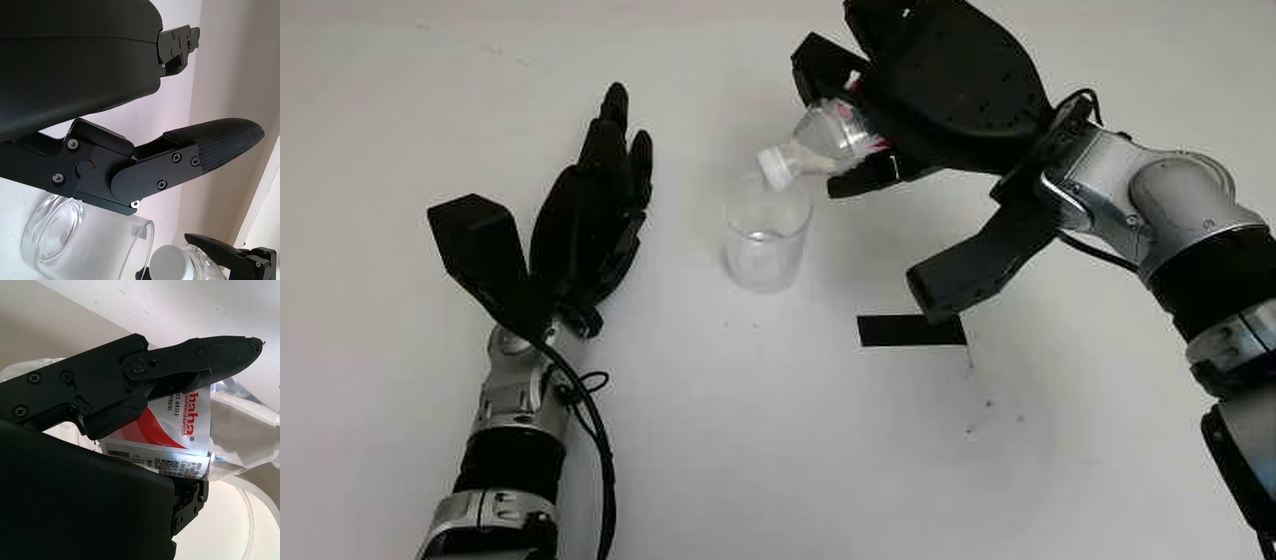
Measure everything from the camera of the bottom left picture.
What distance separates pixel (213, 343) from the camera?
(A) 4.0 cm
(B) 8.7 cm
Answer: B
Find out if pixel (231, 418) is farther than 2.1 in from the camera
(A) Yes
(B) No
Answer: A
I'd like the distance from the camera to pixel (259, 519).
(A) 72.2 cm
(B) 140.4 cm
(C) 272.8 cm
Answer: A
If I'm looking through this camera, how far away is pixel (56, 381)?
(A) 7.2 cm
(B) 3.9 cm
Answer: A
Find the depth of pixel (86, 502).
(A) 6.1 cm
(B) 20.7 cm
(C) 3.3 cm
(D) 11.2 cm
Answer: A
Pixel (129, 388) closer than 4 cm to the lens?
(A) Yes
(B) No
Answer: B
